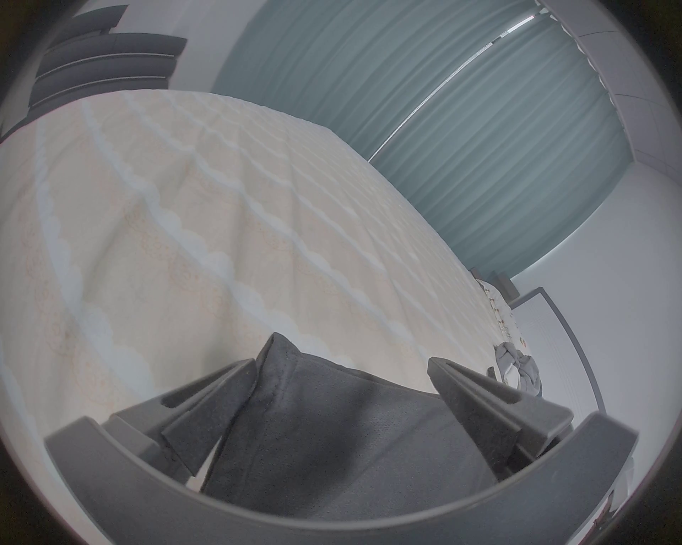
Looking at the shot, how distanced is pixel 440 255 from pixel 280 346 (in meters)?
0.687

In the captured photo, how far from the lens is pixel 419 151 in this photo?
43.51 inches

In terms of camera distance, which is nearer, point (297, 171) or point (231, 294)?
point (231, 294)

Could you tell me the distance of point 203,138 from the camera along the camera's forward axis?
0.170 metres

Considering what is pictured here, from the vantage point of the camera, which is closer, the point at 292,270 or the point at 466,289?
the point at 292,270

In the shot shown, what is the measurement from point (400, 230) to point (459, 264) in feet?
2.192

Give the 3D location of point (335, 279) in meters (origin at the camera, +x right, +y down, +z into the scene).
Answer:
(-0.005, 0.006, 0.178)

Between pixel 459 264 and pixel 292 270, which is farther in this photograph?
pixel 459 264

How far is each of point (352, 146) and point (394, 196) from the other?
0.792 m

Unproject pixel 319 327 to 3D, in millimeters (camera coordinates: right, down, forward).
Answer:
(-16, 41, 136)

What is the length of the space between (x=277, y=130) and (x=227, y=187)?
320mm

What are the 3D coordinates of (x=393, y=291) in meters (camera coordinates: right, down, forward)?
(0.069, 0.024, 0.238)

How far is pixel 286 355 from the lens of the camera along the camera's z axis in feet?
0.343

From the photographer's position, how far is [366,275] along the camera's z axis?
0.715 feet

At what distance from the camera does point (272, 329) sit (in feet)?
0.364

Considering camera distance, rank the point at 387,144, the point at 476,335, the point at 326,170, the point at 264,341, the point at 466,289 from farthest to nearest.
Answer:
1. the point at 387,144
2. the point at 466,289
3. the point at 476,335
4. the point at 326,170
5. the point at 264,341

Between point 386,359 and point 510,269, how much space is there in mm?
2057

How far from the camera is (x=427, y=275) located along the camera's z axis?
1.251ft

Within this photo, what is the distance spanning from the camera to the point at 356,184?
1.454ft

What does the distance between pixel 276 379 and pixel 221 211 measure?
0.135 meters

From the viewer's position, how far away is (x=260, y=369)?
90 mm

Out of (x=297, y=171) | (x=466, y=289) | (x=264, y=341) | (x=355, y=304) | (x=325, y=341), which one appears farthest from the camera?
(x=466, y=289)

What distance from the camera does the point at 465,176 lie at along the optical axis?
1102mm
